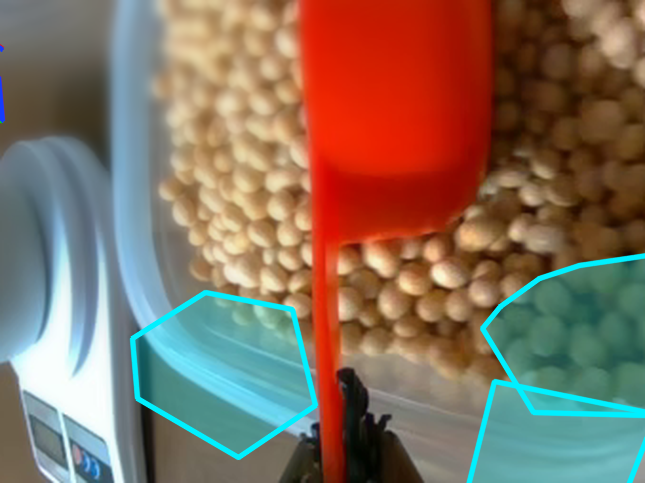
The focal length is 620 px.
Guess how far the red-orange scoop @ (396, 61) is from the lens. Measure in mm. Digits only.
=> 97
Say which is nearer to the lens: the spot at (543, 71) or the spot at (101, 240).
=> spot at (543, 71)
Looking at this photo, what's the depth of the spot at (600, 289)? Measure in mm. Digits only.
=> 99
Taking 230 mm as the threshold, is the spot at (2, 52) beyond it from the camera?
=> yep
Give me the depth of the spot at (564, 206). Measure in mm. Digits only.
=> 107
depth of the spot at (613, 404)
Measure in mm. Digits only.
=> 91
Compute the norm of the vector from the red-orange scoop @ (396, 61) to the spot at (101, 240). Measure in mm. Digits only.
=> 247
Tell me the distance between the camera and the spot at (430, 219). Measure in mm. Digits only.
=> 104
